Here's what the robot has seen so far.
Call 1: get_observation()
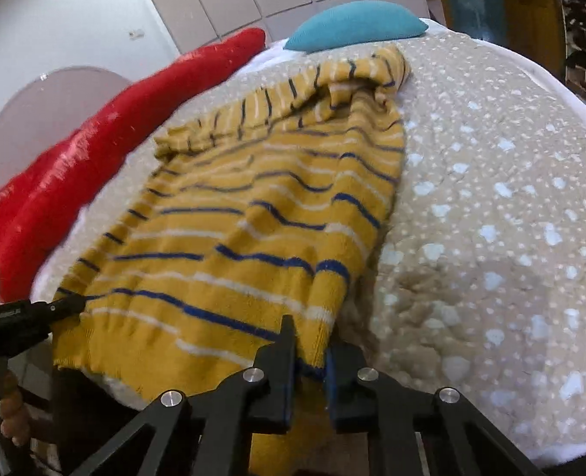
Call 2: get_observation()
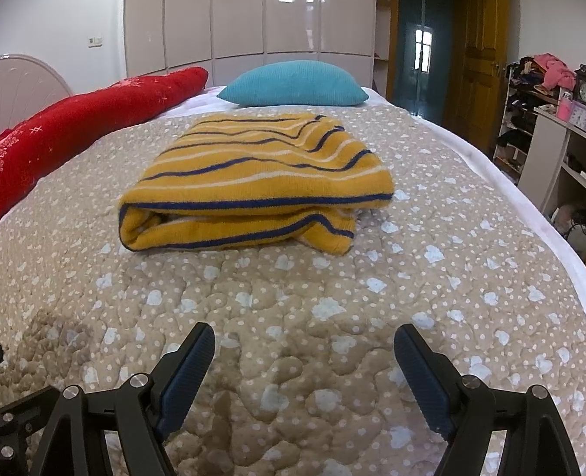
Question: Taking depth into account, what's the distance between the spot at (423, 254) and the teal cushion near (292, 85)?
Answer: Best guess: 66.5 cm.

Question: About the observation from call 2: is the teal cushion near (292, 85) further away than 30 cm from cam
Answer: Yes.

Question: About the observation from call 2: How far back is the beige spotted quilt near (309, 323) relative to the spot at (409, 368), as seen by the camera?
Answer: Depth difference is 4.7 cm.

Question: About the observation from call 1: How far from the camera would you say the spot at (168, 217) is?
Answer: Estimated at 25.1 cm.

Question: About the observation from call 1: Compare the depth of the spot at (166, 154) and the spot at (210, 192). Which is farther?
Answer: The spot at (166, 154) is the more distant one.

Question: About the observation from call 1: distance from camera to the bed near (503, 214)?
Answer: Depth: 12.3 cm.

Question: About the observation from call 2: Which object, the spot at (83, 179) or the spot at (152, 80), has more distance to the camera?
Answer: That would be the spot at (152, 80).

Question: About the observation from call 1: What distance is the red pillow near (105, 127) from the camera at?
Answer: I'd say 52.3 cm.

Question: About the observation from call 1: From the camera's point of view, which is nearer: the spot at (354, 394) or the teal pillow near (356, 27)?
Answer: Closer: the spot at (354, 394)

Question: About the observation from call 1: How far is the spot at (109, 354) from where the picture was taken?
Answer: I'd estimate 15.8 cm.

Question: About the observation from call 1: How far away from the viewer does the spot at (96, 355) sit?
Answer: It's 16.2 cm away.

